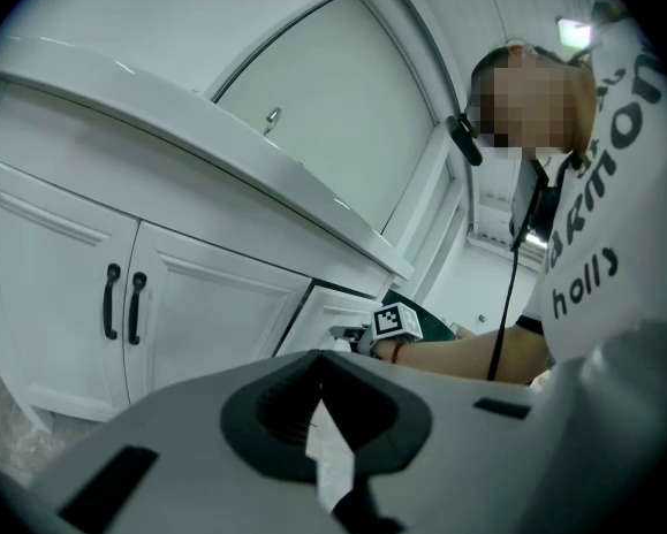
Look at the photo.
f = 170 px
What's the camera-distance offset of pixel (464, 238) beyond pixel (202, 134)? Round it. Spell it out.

one hundred twenty-six inches

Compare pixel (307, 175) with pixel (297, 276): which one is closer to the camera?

pixel (307, 175)

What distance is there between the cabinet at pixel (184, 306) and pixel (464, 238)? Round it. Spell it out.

one hundred seventy-five inches

